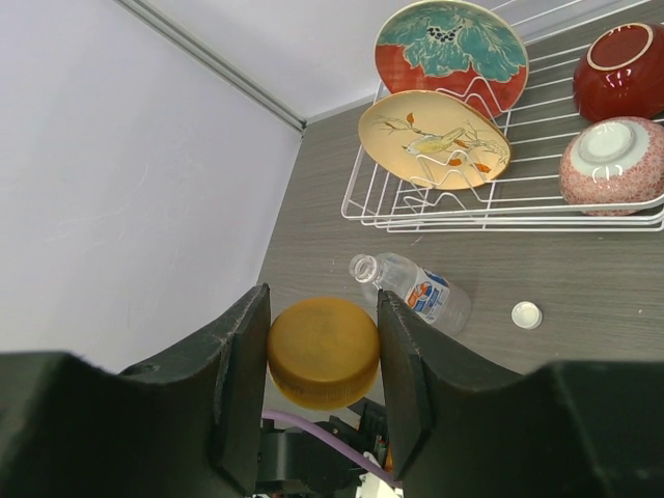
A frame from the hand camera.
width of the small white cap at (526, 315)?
about 1.3 in

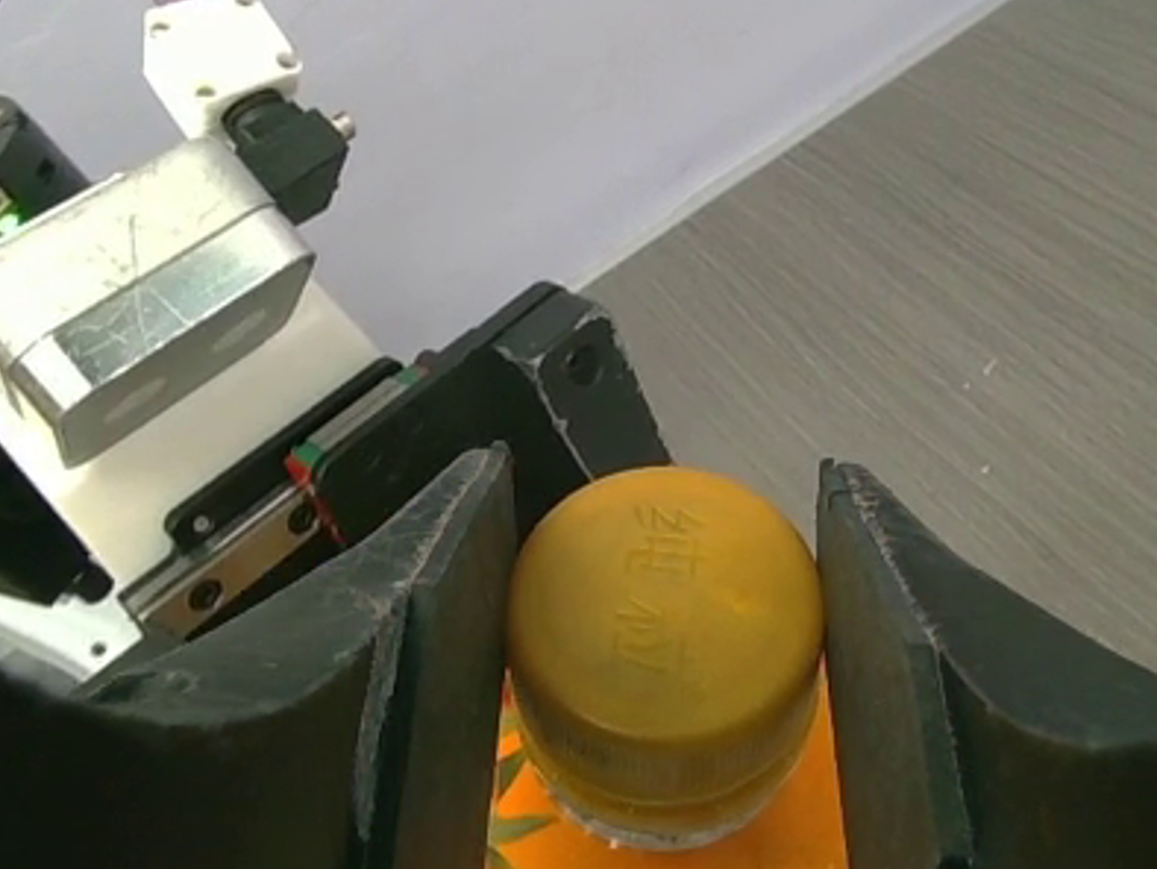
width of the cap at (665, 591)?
about 1.4 in

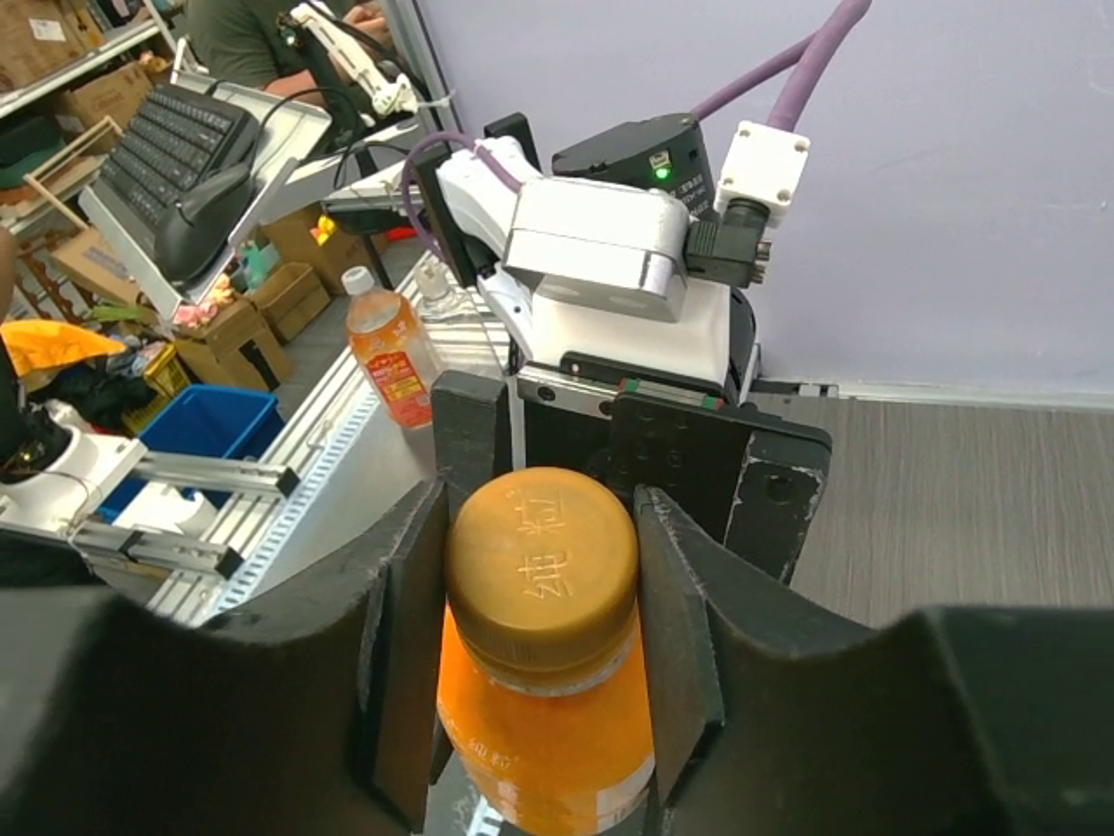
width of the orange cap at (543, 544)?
about 1.4 in

